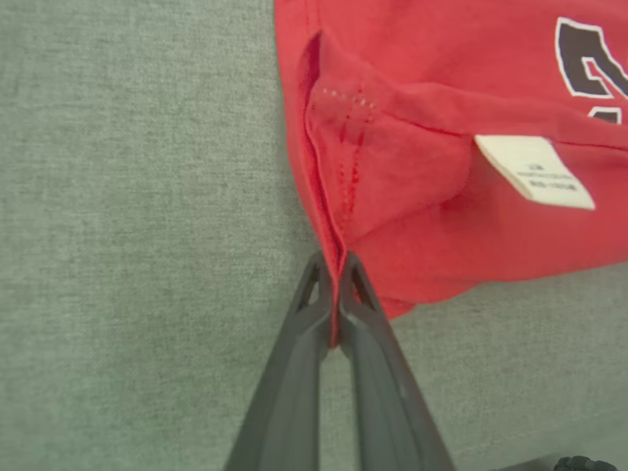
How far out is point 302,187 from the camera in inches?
4.37

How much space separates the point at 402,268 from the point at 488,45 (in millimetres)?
113

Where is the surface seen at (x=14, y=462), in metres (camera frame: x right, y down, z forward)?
(-0.085, 0.064, 0.087)

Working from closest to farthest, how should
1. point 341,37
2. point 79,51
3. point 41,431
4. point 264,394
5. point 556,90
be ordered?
point 264,394 → point 41,431 → point 79,51 → point 341,37 → point 556,90

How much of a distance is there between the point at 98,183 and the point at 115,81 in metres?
0.04

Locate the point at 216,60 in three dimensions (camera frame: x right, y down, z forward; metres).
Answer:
(-0.034, -0.062, 0.119)

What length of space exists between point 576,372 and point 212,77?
19.0 centimetres

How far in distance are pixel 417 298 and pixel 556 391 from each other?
79 mm

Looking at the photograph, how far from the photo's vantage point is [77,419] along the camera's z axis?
9.1 cm

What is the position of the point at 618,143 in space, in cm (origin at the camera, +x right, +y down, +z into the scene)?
(14.0, -4.3, 14.5)

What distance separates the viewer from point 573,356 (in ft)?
0.44

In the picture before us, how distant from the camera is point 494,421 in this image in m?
0.12

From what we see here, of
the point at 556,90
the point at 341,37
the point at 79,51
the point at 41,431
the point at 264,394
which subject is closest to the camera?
the point at 264,394

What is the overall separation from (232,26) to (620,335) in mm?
212

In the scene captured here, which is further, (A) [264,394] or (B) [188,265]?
(B) [188,265]

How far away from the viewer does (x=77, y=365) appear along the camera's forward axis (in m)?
0.09

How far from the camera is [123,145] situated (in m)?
0.11

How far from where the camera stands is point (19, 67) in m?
0.10

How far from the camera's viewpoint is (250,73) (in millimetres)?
121

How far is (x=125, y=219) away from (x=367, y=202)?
0.255 ft

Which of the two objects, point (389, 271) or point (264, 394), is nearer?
point (264, 394)

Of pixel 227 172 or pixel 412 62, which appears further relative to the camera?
pixel 412 62

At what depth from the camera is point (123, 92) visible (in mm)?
110
